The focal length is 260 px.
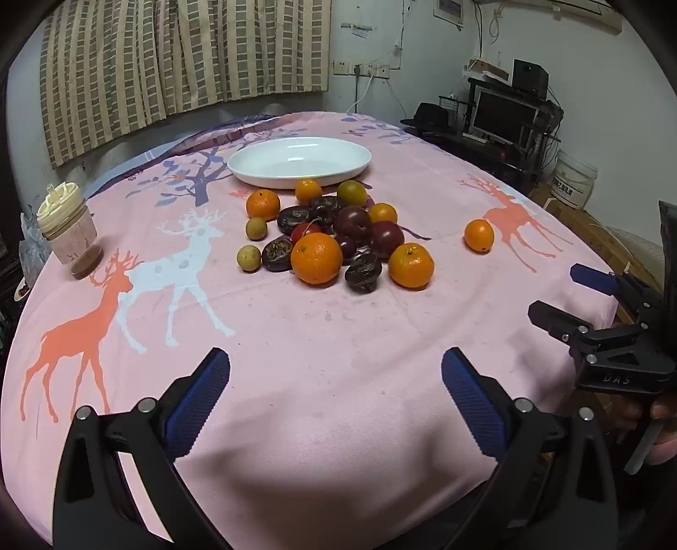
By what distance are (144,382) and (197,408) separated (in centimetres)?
13.5

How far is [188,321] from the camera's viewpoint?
200 mm

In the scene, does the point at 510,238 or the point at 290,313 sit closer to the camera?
the point at 290,313

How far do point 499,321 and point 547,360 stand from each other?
0.203 ft

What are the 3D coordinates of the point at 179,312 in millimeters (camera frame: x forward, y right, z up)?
(206, -142, -31)

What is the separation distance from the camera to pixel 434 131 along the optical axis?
3.716 ft

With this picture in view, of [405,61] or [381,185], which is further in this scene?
[405,61]

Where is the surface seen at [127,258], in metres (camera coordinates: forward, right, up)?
(0.257, -0.268, 0.026)

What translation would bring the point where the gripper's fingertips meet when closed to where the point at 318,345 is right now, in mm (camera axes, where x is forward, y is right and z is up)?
(60, -12, -15)

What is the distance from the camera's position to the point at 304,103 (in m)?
1.099

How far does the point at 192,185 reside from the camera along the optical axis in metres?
0.403

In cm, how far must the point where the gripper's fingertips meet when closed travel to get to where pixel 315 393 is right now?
5.3

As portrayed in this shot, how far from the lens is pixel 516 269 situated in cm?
25.5

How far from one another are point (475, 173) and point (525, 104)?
1.144 meters

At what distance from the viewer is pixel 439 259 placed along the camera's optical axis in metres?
0.266

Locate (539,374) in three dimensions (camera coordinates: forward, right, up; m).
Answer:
(0.155, 0.169, -0.079)

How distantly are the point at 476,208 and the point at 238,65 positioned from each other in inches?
43.46

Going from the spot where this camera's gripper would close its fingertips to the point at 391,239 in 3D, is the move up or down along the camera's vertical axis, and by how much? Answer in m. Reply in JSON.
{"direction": "up", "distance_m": 0.073}

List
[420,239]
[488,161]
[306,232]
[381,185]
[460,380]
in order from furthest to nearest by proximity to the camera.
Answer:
[488,161], [381,185], [420,239], [306,232], [460,380]

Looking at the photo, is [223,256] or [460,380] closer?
[460,380]

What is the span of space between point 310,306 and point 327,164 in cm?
33.8

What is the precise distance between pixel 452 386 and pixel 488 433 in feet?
0.109

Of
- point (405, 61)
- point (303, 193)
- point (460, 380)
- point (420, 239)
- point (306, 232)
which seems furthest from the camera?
point (405, 61)

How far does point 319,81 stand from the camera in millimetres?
941

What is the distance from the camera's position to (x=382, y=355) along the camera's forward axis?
18.3cm

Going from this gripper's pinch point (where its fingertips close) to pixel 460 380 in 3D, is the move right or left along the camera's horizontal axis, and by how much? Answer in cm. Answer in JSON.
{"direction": "right", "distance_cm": 5.0}

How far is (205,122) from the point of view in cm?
95.7
